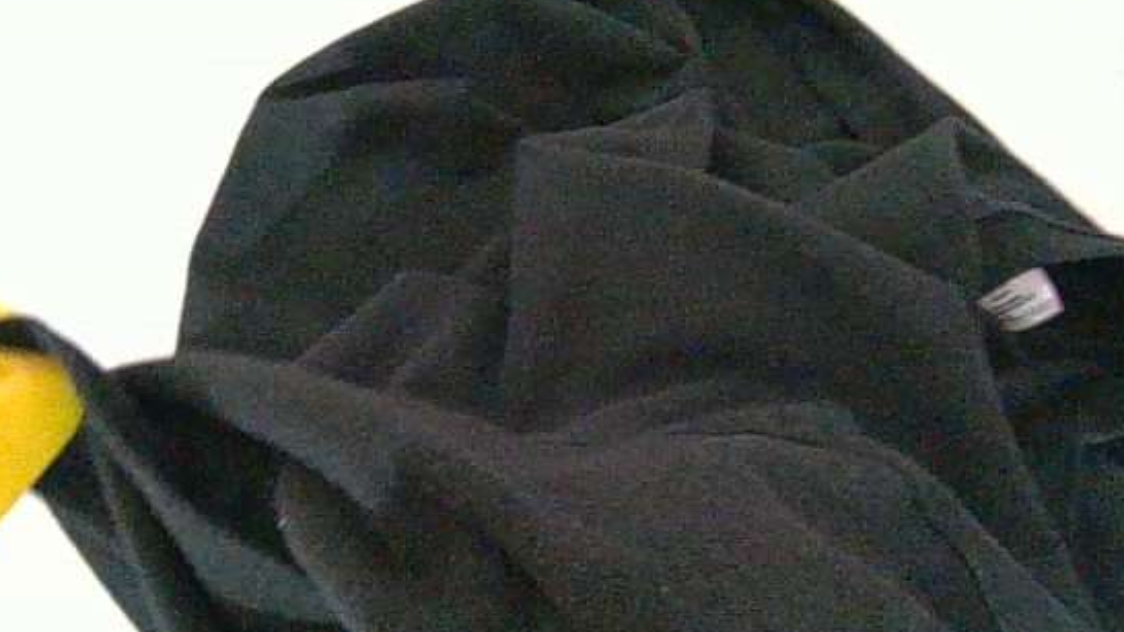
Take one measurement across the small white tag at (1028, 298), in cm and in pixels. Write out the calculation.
Actual size ≈ 1.8 cm
Edges: (995, 316), (1054, 286)
Size in the image = √((1054 − 995)² + (316 − 286)²) = 66 px
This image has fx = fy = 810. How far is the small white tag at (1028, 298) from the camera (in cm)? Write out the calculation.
Distance from the camera = focal length × actual size / size in the image = 810 × 1.8 / 66 = 22.1 cm
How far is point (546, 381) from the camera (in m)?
0.23
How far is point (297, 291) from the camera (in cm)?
29.0
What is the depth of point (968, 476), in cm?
19.5
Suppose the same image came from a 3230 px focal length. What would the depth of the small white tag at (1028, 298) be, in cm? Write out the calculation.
Distance from the camera = focal length × actual size / size in the image = 3230 × 1.8 / 66 = 88.1 cm
